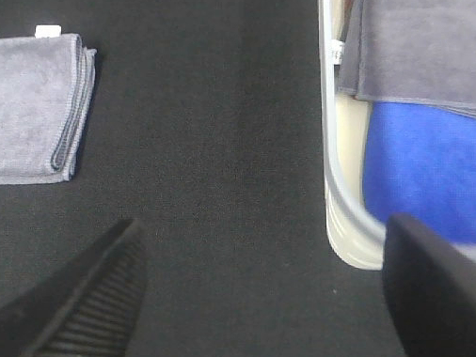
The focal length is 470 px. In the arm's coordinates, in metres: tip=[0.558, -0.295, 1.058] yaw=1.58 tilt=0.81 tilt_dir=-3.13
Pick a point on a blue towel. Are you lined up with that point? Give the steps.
Blue towel: at (463, 168)
Going straight down, the gripper lands at: (253, 322)
Offset right in the picture ≈ 0.186 m
Offset up in the picture ≈ 0.123 m
Picture right, in the arm's axes = (cos(yaw), sin(yaw)) = (cos(1.58), sin(1.58)) = (-0.009, 1.000)
Picture up, in the arm's axes = (-sin(yaw), cos(yaw)) = (-1.000, -0.009)
Move = offset right × picture right + offset up × picture up = 0.186 × (-0.009, 1.000) + 0.123 × (-1.000, -0.009) = (-0.125, 0.185) m
New position = tip + move = (0.558, -0.295) + (-0.125, 0.185) = (0.433, -0.110) m
Distance to move = √((-0.125)² + 0.185²) = 0.223 m
Lined up (within 0.02 m)? 0.223 ≥ 0.02, so no
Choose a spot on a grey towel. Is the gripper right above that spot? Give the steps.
Grey towel: at (435, 31)
Going straight down, the gripper lands at: (253, 322)
Offset right in the picture ≈ 0.184 m
Offset up in the picture ≈ 0.270 m
Picture right, in the arm's axes = (cos(yaw), sin(yaw)) = (cos(1.58), sin(1.58)) = (-0.009, 1.000)
Picture up, in the arm's axes = (-sin(yaw), cos(yaw)) = (-1.000, -0.009)
Move = offset right × picture right + offset up × picture up = 0.184 × (-0.009, 1.000) + 0.270 × (-1.000, -0.009) = (-0.272, 0.182) m
New position = tip + move = (0.558, -0.295) + (-0.272, 0.182) = (0.286, -0.113) m
Distance to move = √((-0.272)² + 0.182²) = 0.327 m
Lined up (within 0.02 m)? 0.327 ≥ 0.02, so no
